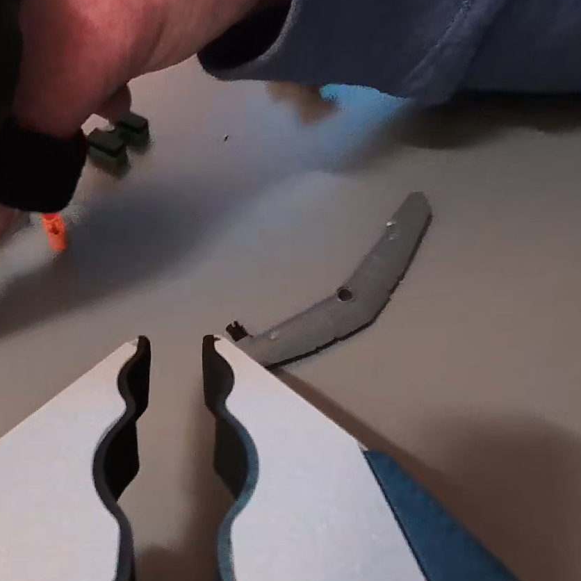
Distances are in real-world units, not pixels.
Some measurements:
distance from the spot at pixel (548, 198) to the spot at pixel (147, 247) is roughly 0.162 metres
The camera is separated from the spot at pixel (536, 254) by 0.244 metres.
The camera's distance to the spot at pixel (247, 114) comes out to 0.268 metres.
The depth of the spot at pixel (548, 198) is 0.262 metres.
